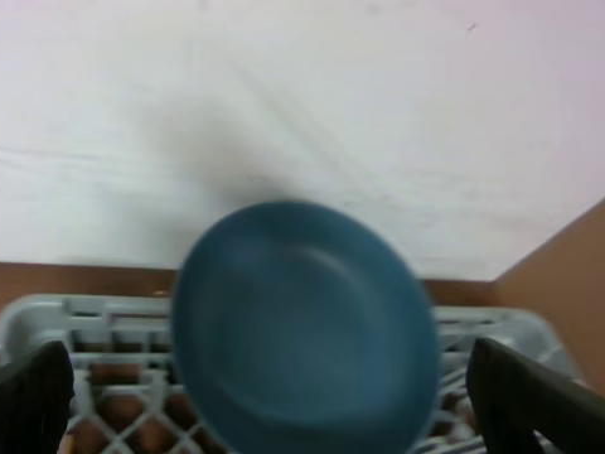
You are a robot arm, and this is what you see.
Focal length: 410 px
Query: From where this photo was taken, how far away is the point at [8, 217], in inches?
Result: Approx. 13.0 inches.
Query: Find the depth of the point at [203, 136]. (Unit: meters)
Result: Approx. 0.304 meters.
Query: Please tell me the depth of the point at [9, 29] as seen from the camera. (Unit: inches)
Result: Approx. 8.5 inches.
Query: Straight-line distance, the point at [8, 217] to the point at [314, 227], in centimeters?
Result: Approx. 26.8 centimeters.
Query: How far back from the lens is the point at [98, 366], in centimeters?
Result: Approx. 34.5 centimeters.
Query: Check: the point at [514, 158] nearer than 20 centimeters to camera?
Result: No.
